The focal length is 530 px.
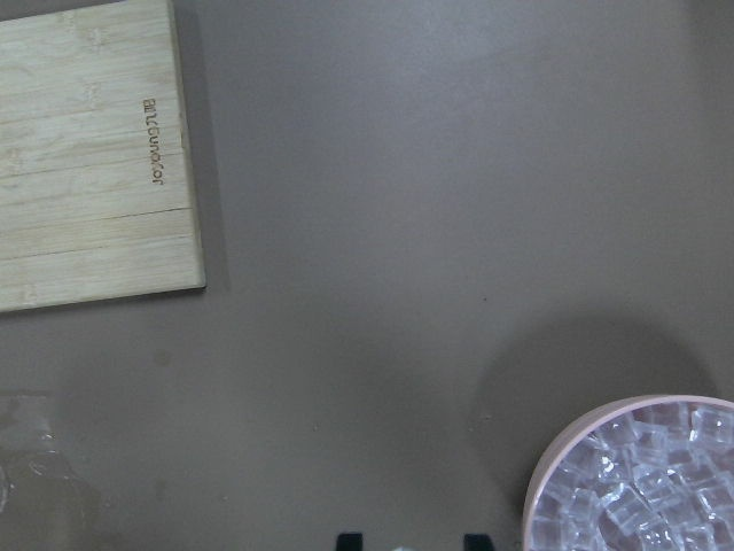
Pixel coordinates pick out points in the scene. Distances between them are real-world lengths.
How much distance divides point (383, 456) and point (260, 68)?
344 mm

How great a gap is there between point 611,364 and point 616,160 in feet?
0.551

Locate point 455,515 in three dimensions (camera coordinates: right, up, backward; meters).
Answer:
(0.073, -0.201, -0.441)

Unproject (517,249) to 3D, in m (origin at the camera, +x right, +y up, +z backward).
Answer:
(0.124, 0.020, -0.440)

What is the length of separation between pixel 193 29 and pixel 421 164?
9.02 inches

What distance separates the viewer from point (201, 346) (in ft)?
1.482

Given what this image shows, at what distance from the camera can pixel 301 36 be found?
450mm

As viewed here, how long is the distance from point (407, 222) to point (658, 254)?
0.678ft

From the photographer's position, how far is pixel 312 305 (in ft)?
1.468

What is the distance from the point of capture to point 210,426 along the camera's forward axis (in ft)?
1.482

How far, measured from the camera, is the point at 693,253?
0.431 m

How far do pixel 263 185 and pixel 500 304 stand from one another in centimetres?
22.3

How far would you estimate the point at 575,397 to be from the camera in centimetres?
43.8

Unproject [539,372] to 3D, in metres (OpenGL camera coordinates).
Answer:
(0.142, -0.082, -0.440)

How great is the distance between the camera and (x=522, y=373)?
440mm

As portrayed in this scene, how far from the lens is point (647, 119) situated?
432mm

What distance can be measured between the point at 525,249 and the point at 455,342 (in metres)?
0.097

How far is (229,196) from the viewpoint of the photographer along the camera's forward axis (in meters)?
0.450
